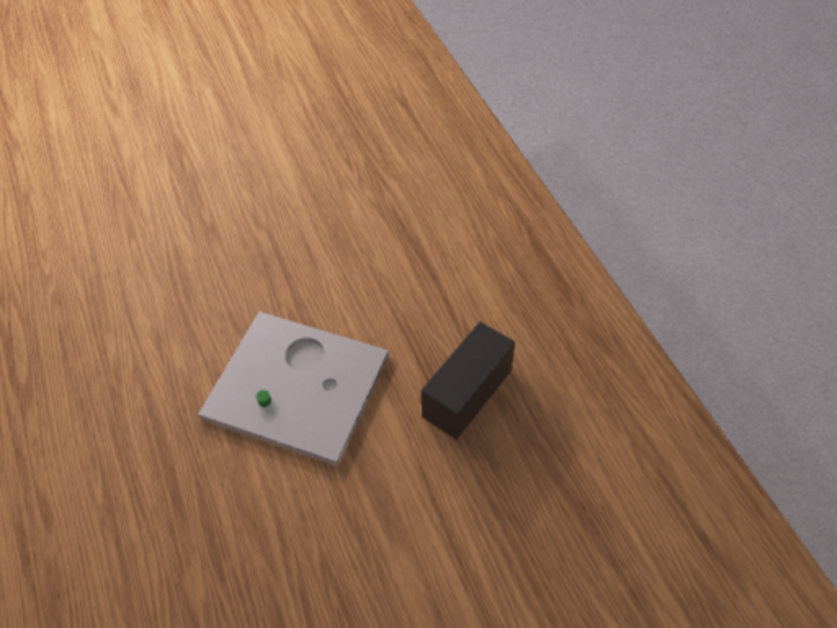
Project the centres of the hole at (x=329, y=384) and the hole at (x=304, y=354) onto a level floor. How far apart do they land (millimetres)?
41
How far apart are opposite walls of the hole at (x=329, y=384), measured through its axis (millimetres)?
13
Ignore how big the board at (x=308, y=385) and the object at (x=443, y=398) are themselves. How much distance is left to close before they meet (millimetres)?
51
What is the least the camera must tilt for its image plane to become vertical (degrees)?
55
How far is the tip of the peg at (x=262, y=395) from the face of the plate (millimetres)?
10
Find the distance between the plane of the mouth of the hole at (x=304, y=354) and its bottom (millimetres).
6
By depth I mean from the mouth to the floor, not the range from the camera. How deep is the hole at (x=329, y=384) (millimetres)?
5
